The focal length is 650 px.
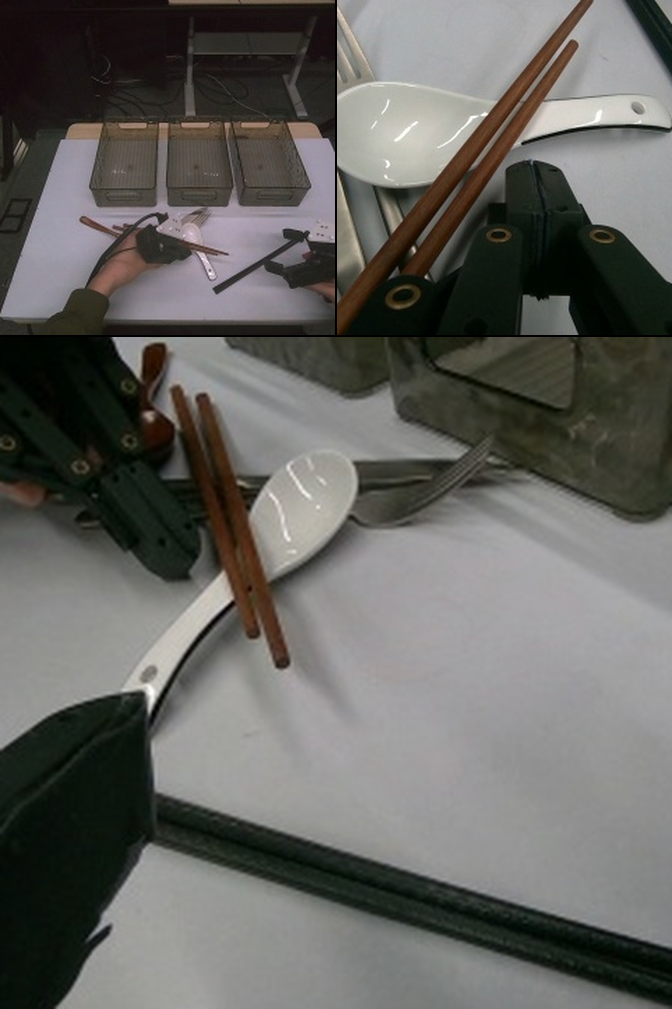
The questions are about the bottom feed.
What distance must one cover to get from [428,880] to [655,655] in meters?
0.094

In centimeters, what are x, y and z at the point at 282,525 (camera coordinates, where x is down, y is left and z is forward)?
(-5.5, 1.9, 24.1)

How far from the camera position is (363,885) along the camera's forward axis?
0.152 m

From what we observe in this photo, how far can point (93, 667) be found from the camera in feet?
0.763

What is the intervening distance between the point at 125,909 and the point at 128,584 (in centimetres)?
14.0

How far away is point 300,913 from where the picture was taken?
0.153 metres

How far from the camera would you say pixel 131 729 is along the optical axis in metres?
0.082

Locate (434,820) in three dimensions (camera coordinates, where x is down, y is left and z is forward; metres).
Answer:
(0.037, -0.025, 0.161)

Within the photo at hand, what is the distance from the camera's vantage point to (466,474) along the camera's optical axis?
244mm

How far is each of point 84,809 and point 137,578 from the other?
205mm

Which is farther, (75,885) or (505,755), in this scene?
(505,755)

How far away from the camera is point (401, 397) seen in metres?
0.301

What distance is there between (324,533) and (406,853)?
0.401 ft

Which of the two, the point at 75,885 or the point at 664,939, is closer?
the point at 75,885

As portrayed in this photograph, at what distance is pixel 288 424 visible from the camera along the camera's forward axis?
333 millimetres

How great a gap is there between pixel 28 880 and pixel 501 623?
165 mm

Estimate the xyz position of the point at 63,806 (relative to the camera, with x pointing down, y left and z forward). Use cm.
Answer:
(1.4, 2.8, 7.0)

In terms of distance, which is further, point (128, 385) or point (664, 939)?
point (128, 385)

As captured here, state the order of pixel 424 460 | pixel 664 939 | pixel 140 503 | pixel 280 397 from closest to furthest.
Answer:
pixel 664 939, pixel 140 503, pixel 424 460, pixel 280 397

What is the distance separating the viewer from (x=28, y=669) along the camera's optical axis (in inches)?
9.43

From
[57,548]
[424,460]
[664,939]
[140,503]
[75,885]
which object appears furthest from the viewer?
[57,548]

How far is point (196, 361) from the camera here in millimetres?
423

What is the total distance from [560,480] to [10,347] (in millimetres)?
201
